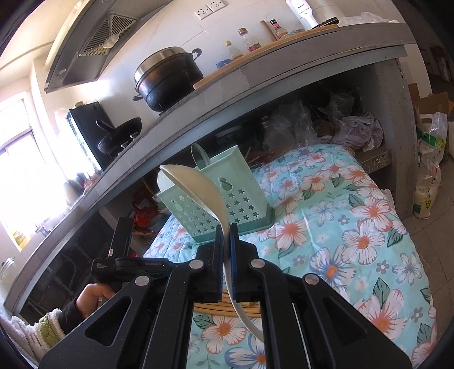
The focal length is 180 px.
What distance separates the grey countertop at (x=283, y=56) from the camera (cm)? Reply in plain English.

Measured from the camera, the grey countertop at (x=283, y=56) is 28.9 cm away.

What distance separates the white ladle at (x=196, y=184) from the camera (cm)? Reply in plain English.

Measured from the camera, the white ladle at (x=196, y=184) is 11.8 cm away.

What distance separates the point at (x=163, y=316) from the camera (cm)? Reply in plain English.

Measured from the camera, the point at (x=163, y=316) is 4.6 cm away.

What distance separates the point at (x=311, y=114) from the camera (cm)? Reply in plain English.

Measured from the camera, the point at (x=311, y=114) is 65.0 cm away.

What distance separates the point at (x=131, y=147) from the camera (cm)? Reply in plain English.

Measured from the camera, the point at (x=131, y=147) is 50.1 cm away.

